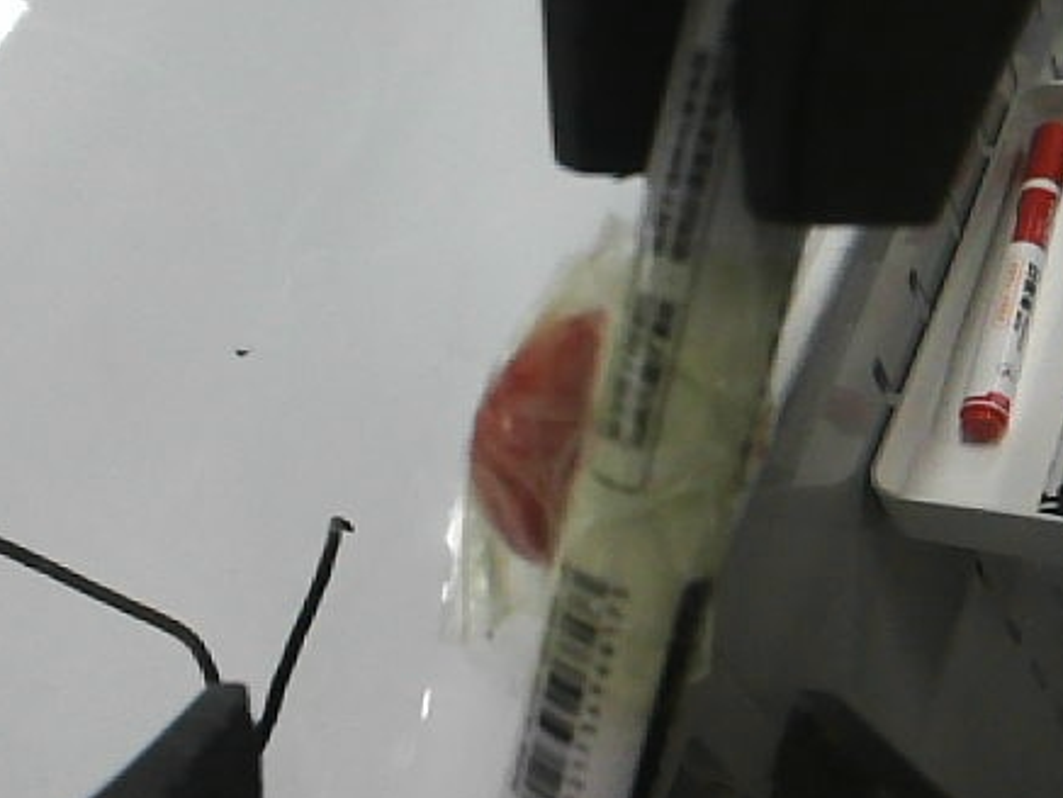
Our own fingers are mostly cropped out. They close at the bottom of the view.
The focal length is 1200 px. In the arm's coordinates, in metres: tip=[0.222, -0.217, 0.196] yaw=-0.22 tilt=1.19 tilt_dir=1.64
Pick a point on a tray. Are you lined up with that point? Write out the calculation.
Tray: pixel (954, 504)
Going straight down, the gripper lands at: (512, 771)
Gap right in the picture ≈ 0.014 m
Gap up in the picture ≈ 0.185 m
Picture right, in the arm's axes = (cos(yaw), sin(yaw)) = (cos(-0.22), sin(-0.22)) = (0.976, -0.218)
Picture up, in the arm's axes = (-sin(yaw), cos(yaw)) = (0.218, 0.976)
Move = gap right · picture right + gap up · picture up = 0.014 · (0.976, -0.218) + 0.185 · (0.218, 0.976) = (0.054, 0.178) m
Target = tip + move = (0.222, -0.217) + (0.054, 0.178) = (0.276, -0.039) m
Distance to move = √(0.054² + 0.178²) = 0.186 m
Lined up (within 0.02 m)? 0.186 ≥ 0.02, so no
